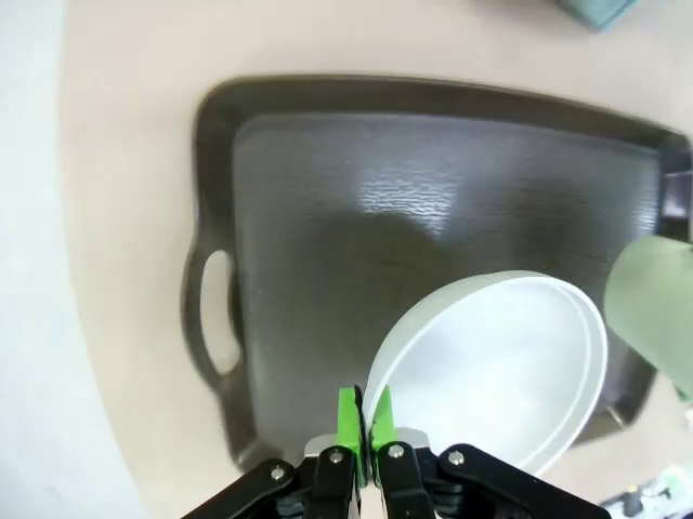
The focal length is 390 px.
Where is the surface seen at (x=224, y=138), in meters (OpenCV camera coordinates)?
(-0.068, -0.076, 0.216)

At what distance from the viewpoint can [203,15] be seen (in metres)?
0.193

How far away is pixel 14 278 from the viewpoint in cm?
21.6

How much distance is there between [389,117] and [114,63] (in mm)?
177

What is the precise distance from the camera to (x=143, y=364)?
251 mm

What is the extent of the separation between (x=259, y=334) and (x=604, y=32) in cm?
37.1

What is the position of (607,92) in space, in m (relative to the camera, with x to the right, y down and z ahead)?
(0.224, -0.147, 0.250)

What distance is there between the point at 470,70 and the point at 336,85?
0.306ft

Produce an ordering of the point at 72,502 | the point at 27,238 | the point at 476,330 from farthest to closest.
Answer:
1. the point at 72,502
2. the point at 27,238
3. the point at 476,330

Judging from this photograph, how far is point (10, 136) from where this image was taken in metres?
0.189

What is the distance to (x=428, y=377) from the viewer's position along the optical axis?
0.559 feet

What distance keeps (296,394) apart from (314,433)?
4.1 cm

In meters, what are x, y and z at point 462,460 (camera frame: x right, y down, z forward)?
(0.034, 0.053, 0.095)

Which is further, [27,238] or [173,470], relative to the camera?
[173,470]

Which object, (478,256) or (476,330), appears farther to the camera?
(478,256)

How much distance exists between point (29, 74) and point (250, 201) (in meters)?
0.186

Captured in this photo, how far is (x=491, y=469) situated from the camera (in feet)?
0.295

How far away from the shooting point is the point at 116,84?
19.6 cm

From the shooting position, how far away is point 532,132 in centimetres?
24.6

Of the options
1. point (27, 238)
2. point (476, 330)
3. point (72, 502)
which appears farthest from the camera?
point (72, 502)

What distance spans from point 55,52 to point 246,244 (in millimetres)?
189

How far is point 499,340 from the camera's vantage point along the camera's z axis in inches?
6.69
